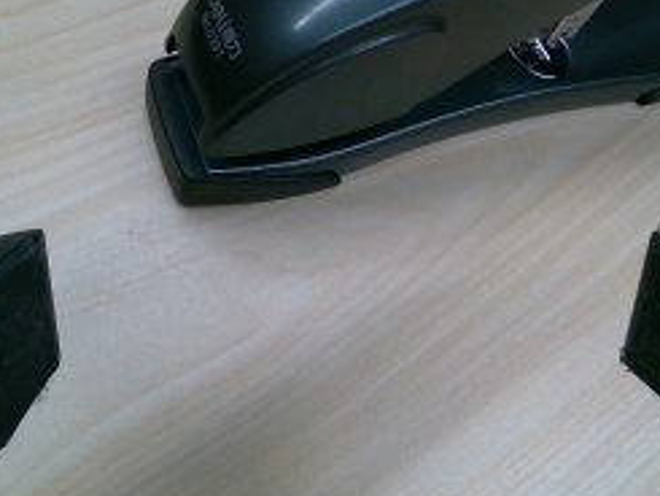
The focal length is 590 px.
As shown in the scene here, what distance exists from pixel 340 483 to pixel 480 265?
0.264 feet

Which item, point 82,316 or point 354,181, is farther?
point 354,181

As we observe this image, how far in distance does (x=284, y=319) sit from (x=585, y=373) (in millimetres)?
94

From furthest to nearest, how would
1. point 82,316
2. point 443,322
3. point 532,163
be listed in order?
point 532,163 → point 443,322 → point 82,316

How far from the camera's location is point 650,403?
0.182 m

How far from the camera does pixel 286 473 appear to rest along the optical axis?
0.151 meters

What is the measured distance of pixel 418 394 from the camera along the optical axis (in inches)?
6.59

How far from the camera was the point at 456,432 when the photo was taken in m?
0.165

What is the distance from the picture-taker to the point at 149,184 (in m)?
0.176

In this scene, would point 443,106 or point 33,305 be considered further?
point 443,106

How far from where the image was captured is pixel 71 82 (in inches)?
7.28

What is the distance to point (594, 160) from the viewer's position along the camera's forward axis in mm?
217

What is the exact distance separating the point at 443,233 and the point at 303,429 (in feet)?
0.253

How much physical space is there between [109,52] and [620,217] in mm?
185

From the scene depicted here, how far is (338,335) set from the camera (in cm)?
16.9

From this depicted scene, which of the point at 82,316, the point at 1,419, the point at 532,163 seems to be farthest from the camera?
the point at 532,163

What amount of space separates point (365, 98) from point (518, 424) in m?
0.102

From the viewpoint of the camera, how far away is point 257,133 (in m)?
0.152

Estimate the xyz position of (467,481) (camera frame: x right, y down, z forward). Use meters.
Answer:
(0.037, 0.063, 0.160)

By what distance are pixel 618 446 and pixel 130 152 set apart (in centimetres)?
17.1

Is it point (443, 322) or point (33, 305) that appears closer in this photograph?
point (33, 305)

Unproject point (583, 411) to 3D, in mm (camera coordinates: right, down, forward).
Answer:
(75, 48, 176)

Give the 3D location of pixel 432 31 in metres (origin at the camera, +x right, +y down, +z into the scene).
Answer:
(0.024, -0.052, 0.142)
